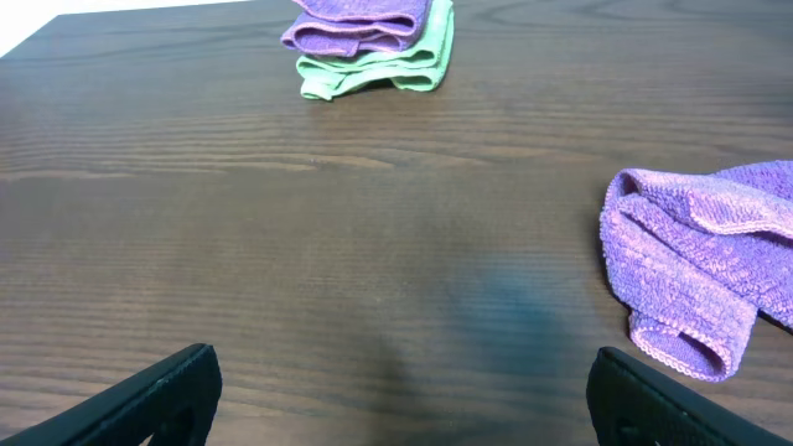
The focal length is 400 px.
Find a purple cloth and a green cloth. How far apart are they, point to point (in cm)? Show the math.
Purple cloth: at (698, 228), depth: about 21.6 cm
Green cloth: at (414, 67), depth: about 36.1 cm
Gap in the image plane: about 20.6 cm
Depth gap = 36.1 - 21.6 = 14.5 cm
Straight-line distance = sqrt(gap in the image plane^2 + depth gap^2) = sqrt(20.6^2 + 14.5^2) = 25.2 cm
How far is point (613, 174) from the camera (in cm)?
28.7
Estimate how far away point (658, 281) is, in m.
0.218
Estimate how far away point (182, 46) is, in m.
0.480
